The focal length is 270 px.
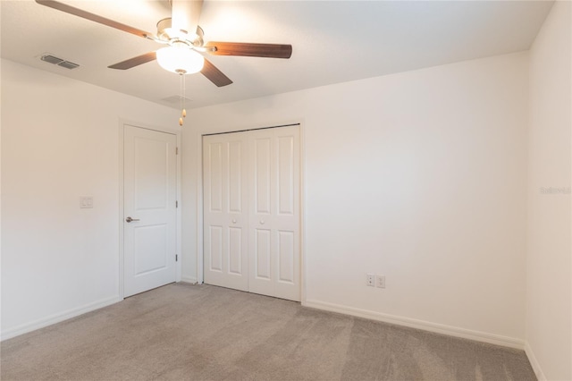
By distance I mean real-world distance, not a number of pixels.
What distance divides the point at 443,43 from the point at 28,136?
360cm

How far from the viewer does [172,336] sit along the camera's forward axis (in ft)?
7.84

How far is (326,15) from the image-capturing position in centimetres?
178

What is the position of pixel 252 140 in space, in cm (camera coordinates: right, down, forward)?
(-42, -62, 342)

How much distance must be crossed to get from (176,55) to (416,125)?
2.10 metres

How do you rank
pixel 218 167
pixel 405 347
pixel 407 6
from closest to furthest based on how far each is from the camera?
pixel 407 6, pixel 405 347, pixel 218 167

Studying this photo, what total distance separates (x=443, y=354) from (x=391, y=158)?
1.68m

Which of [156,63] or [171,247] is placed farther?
[171,247]

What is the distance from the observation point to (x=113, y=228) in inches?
123

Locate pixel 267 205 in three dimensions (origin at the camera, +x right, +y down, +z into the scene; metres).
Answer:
(-0.22, 0.18, 3.33)

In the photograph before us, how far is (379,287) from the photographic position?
2.70 metres

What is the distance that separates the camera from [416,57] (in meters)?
2.33

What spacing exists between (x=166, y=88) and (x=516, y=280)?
3.80 meters

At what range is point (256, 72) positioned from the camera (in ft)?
8.66

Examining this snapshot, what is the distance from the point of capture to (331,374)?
1.91 metres

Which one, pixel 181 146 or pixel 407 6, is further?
pixel 181 146

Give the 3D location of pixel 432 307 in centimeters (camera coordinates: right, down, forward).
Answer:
(132, 106, 249)

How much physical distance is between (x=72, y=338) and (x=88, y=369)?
59 centimetres

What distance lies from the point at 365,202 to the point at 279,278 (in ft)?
4.48

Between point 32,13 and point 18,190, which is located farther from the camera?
point 18,190

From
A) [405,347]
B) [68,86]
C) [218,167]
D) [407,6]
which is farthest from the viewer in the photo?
[218,167]

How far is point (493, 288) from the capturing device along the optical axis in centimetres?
229

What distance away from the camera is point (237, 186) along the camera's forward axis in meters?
3.55
